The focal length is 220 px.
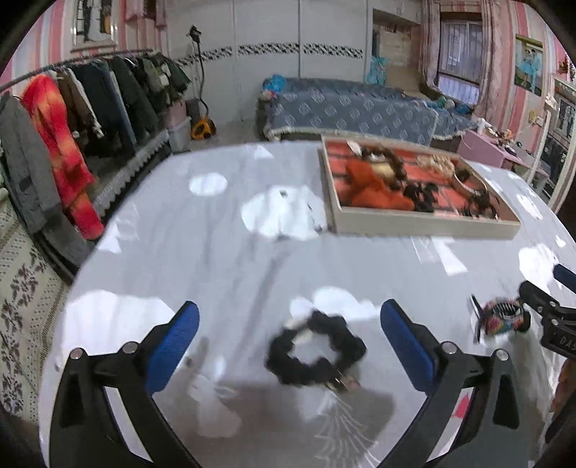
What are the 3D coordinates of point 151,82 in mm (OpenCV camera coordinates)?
(-1140, -1280, 1252)

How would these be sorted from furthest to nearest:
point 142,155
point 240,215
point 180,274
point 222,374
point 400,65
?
point 400,65 → point 142,155 → point 240,215 → point 180,274 → point 222,374

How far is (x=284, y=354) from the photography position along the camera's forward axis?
133mm

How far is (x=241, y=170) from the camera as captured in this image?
0.347m

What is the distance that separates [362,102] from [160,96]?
1.697m

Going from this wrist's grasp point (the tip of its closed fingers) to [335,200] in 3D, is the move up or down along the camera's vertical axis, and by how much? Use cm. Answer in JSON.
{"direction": "up", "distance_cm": 7.3}

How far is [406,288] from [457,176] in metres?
0.288

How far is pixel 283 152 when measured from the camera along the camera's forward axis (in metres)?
0.396

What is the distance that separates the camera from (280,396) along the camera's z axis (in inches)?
4.96

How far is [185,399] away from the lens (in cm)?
11.7

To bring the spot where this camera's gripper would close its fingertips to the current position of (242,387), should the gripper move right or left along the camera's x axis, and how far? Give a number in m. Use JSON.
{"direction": "left", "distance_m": 0.032}

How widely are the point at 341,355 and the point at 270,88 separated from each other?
102.32 inches

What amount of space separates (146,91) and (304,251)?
186.9cm

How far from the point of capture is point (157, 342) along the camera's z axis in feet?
0.219

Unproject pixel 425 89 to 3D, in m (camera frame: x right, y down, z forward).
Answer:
(2.118, -2.266, 2.355)

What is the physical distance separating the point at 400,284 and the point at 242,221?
7.31 inches

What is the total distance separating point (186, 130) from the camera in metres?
2.446

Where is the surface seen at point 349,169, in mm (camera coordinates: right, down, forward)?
(71, -77, 242)

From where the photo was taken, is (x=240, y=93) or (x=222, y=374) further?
(x=240, y=93)

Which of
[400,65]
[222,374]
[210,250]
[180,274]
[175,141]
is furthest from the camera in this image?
[400,65]

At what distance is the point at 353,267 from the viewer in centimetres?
20.9

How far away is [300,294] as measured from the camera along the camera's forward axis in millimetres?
189

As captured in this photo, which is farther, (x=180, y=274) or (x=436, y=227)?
(x=436, y=227)

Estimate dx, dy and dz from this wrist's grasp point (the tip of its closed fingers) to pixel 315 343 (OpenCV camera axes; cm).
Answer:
(2.1, 4.8, 2.5)

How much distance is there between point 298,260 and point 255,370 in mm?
112

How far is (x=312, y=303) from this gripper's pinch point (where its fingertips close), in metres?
0.060

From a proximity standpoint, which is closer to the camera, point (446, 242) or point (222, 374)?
point (222, 374)
